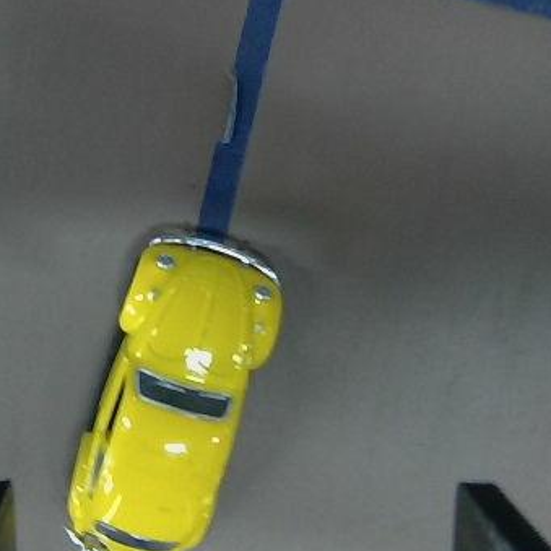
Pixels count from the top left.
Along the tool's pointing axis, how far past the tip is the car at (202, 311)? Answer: The car at (202, 311) is 6.6 centimeters ahead.
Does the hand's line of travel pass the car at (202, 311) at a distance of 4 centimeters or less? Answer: Yes.
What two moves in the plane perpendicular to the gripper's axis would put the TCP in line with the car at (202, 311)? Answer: Go 0.4 centimeters to the left and 2.7 centimeters up.
